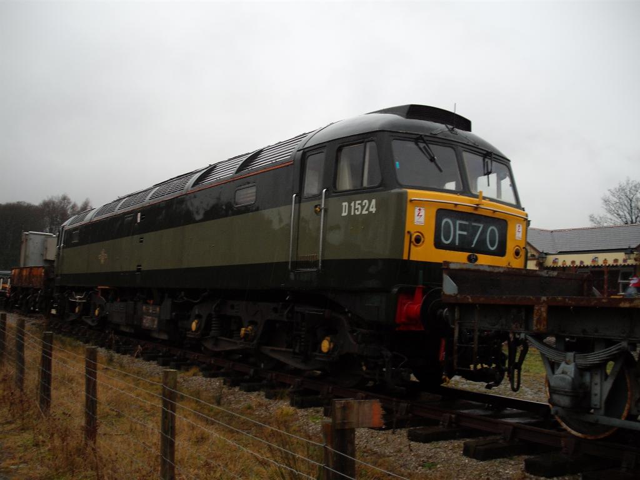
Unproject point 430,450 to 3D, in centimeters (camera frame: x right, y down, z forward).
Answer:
(115, 219, 599)

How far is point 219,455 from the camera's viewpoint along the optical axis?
5891mm

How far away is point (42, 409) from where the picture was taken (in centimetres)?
738

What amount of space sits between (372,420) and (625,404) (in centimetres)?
262

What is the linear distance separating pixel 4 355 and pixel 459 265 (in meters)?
8.73

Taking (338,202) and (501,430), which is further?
(338,202)

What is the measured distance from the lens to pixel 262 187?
31.1 feet

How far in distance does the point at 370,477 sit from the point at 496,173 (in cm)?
503

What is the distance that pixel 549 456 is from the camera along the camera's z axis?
17.1ft

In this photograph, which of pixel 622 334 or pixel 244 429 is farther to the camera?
pixel 244 429

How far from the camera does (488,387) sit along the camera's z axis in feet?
22.8

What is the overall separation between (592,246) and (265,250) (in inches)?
1031

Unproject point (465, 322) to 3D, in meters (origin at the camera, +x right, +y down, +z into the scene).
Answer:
(1.52, 0.86, 6.04)

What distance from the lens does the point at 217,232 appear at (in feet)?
35.2

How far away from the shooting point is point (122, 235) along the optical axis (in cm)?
1534

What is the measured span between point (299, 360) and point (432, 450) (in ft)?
10.5

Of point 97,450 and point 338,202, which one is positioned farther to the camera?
point 338,202

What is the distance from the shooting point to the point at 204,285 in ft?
36.1

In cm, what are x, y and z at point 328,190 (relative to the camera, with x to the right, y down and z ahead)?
(12, -69, 796)

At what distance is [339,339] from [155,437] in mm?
2713

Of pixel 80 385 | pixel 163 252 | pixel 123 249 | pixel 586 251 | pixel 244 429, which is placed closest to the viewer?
pixel 244 429

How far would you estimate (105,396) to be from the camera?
8836 mm

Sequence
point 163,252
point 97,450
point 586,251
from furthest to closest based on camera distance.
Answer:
point 586,251
point 163,252
point 97,450
